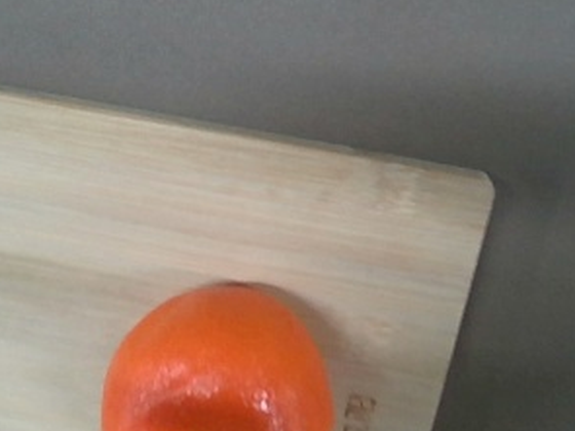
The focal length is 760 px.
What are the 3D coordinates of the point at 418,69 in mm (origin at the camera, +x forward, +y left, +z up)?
(254, -42, 47)

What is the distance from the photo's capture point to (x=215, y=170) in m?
0.256

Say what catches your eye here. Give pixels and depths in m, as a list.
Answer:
- orange (215, 404): 0.219 m
- board (8, 268): 0.270 m

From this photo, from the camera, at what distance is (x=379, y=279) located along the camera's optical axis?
261mm

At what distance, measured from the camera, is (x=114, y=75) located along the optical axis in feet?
0.860

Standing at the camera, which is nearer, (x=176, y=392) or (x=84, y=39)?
(x=176, y=392)

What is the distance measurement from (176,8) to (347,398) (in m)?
0.149

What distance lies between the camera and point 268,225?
25.9 centimetres

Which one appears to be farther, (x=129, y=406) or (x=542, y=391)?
(x=542, y=391)

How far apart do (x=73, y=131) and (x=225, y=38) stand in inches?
2.37

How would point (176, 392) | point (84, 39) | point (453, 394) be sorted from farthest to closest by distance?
point (453, 394) > point (84, 39) > point (176, 392)

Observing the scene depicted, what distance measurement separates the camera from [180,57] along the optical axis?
25.9 cm

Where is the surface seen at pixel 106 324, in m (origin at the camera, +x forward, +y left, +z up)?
(0.273, 0.067, -0.040)

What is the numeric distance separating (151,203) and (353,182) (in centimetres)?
7.0

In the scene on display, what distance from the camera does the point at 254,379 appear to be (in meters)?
0.221

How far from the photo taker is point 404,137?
26.0cm

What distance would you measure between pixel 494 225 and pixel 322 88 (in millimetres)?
75

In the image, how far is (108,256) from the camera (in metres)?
0.266
